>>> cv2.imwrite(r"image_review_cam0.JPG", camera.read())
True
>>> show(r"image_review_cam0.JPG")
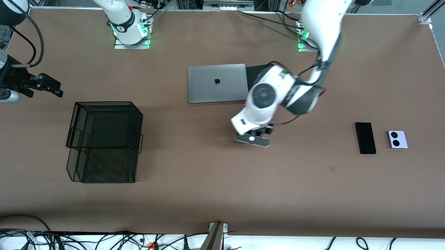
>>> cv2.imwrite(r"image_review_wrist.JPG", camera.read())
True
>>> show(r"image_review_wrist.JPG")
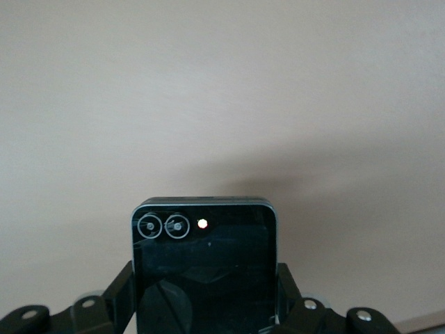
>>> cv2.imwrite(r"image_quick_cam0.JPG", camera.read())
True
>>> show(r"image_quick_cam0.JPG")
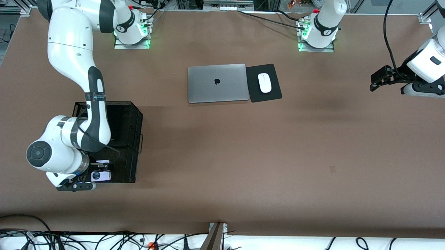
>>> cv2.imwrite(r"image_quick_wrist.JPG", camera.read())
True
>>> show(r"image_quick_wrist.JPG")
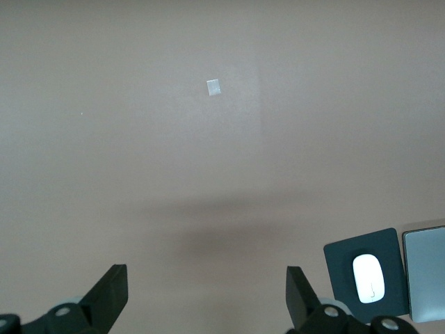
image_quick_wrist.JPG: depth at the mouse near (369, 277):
57 centimeters
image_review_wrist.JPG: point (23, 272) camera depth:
30 centimeters
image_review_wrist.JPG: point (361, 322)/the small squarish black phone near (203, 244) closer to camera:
Point (361, 322)
